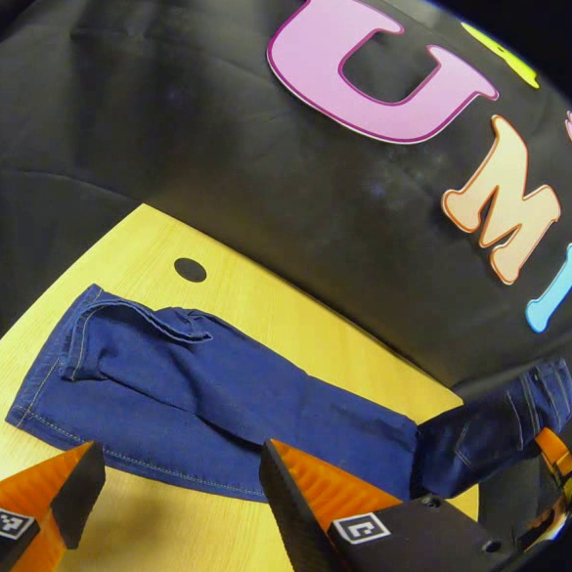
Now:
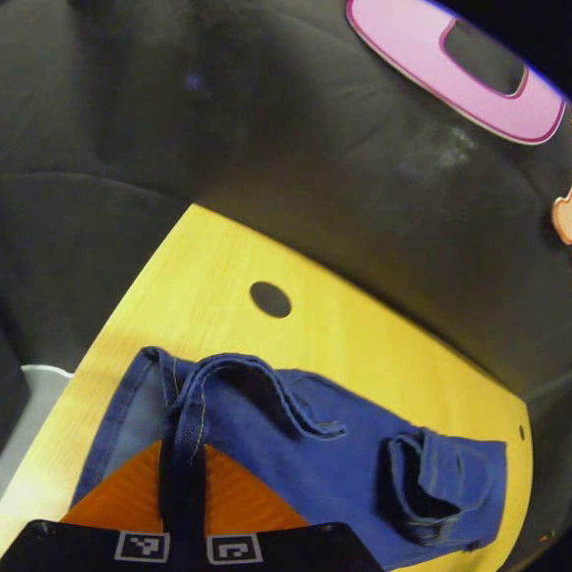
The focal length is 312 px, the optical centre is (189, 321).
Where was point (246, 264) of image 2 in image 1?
[176, 246]
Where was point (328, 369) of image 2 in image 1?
[226, 317]
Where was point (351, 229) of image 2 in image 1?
[261, 223]
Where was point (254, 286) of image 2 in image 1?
[178, 260]
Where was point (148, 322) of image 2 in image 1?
[89, 279]
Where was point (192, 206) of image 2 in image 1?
[142, 205]
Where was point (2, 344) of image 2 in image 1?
out of view
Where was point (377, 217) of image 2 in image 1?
[281, 213]
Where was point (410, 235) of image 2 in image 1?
[309, 227]
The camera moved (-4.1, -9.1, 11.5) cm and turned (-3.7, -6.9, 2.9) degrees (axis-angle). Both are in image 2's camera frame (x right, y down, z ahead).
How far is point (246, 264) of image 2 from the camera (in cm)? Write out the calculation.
Same point in image 1: (176, 246)
Lens distortion: too large to triangulate
Depth: about 37.0 cm
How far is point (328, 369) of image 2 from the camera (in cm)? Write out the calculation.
Same point in image 1: (226, 317)
Lens distortion: too large to triangulate
Depth: about 30.8 cm
